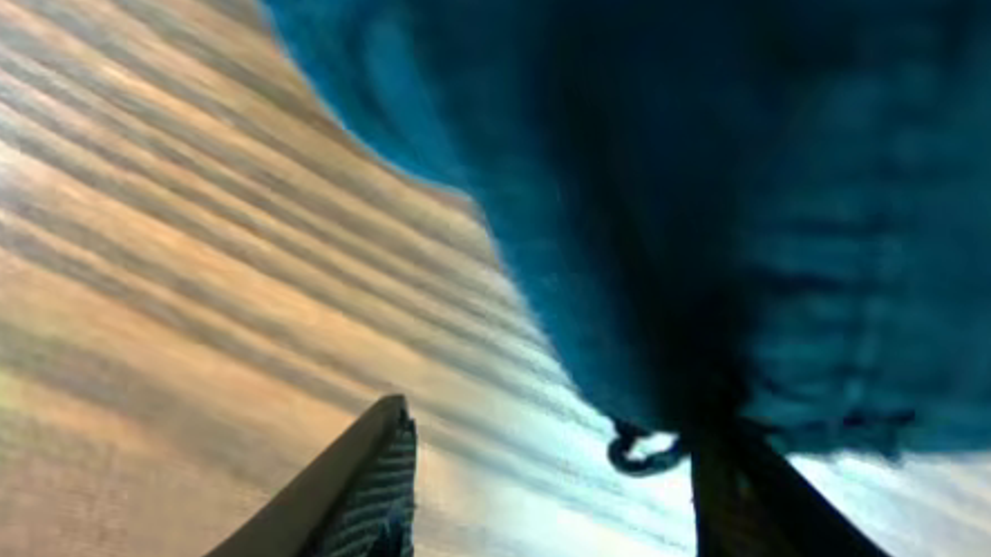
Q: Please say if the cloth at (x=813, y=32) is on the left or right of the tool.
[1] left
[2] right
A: 2
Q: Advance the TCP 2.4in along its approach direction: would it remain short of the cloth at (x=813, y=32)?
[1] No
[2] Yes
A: 1
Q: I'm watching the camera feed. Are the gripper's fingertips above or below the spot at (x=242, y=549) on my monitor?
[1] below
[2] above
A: 2
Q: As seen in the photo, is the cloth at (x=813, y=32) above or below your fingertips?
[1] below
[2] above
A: 2
